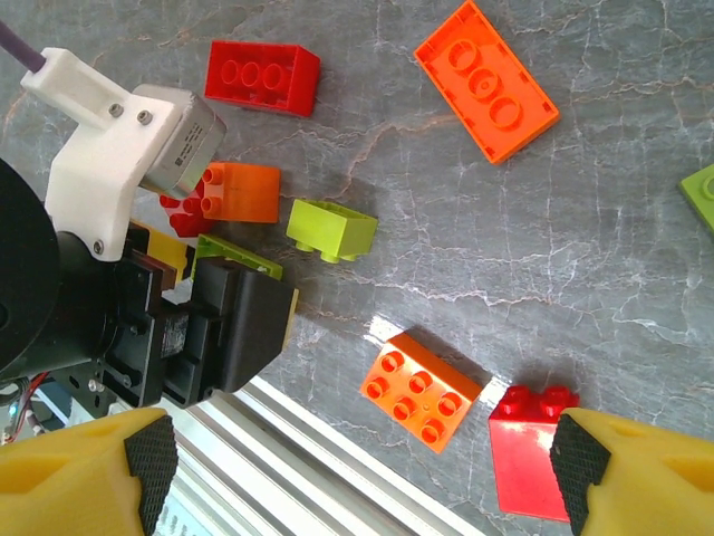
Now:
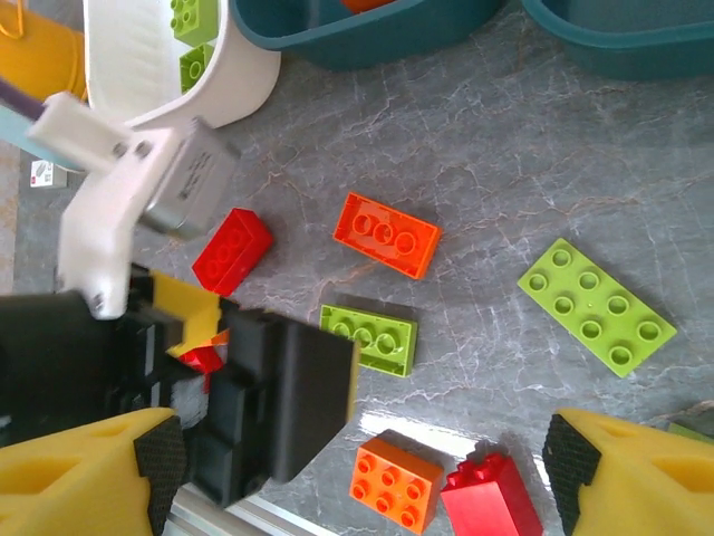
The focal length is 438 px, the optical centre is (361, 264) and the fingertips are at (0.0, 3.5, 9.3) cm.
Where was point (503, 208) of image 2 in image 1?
[694, 69]
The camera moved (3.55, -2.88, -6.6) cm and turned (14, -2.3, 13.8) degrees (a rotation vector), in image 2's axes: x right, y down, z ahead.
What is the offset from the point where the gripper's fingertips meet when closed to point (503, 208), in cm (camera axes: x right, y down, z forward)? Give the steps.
In image 1: (694, 69)
Lens distortion: small
Without the rotation = (694, 69) rotated by (-14, 2.3, -13.8) degrees = (649, 114)
Shift in x = 649 - 503 = 146 px
Pixels from centre = 649 - 361 = 288 px
Depth = (focal length · move right - pixels from centre · move ahead) / shift = (438 · 3.55 - 288 · (-6.6)) / 146 = (1554.9 - (-1900.8)) / 146 = 3455.7 / 146 = 23.7 cm
Right of the camera = (x - centre x) · depth / focal length = (503 - 361) · 23.7 / 438 = 7.7 cm
Down from the camera = (y - centre y) · depth / focal length = (208 - 264) · 23.7 / 438 = -3.0 cm
From the fingertips = (right, down, depth) - fingertips = (7.7, -3.0, 23.7) - (0.0, 3.5, 9.3) = (7.7, -6.5, 14.4) cm
Between the fingers? no
